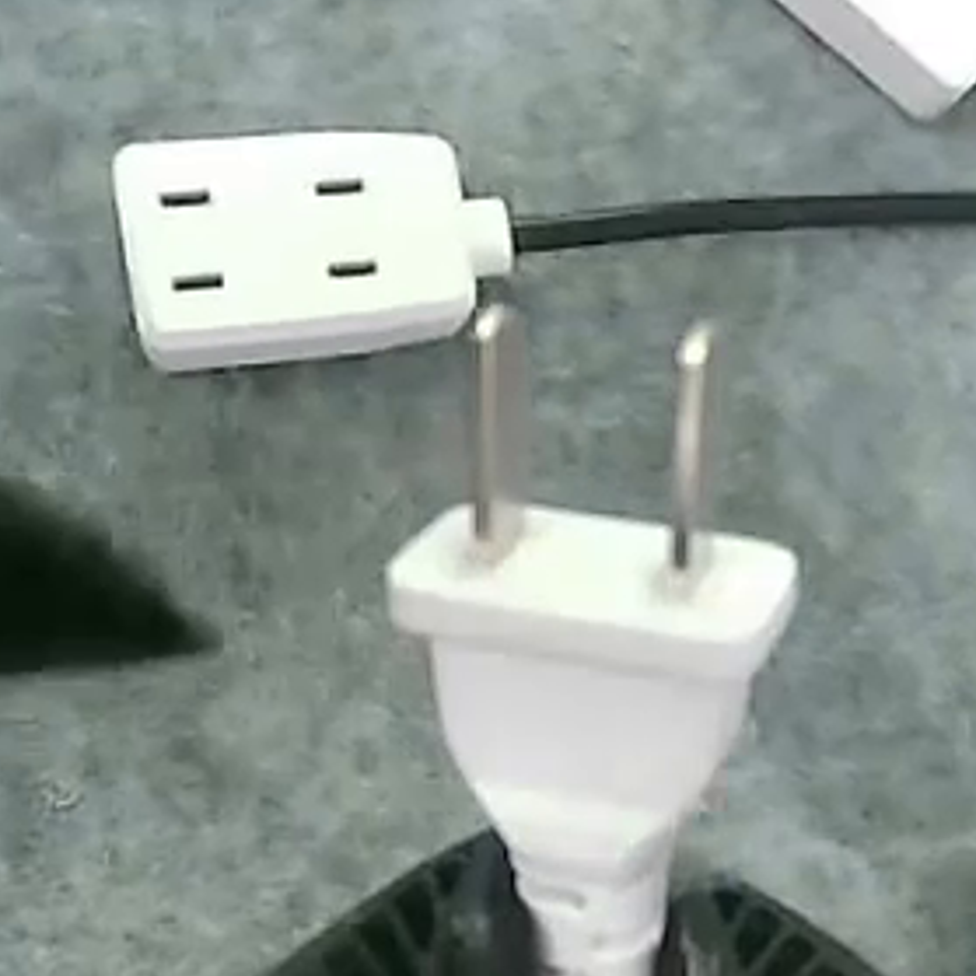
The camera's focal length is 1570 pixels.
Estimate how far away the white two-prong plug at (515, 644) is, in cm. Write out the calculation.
True span ≈ 2.4 cm
Edges: (388, 600), (738, 723)
Span in pixels = √((738 − 388)² + (723 − 600)²) = 371 px
Distance = focal length × true span / span in pixels = 1570 × 2.4 / 371 = 10.2 cm
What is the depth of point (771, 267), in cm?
26.6
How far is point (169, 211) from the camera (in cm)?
22.3
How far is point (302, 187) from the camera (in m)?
0.228
